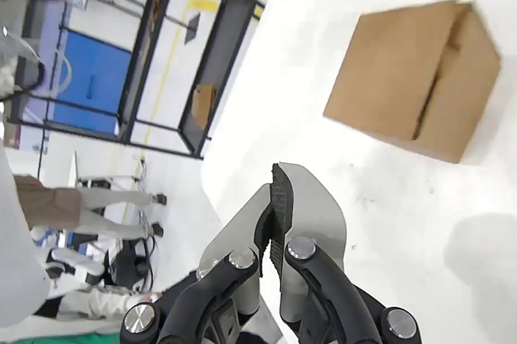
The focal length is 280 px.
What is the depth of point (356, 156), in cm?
28.7
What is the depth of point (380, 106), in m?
0.174
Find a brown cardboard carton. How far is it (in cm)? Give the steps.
Location: (414, 82)
Opposite edges: (392, 143), (445, 1)
Apparent size = √((445 - 392)² + (143 - 1)²) = 152 px
Physical size ≈ 8.5 cm
Distance = focal length × physical size / apparent size = 280 × 8.5 / 152 = 15.7 cm
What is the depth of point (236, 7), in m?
1.178
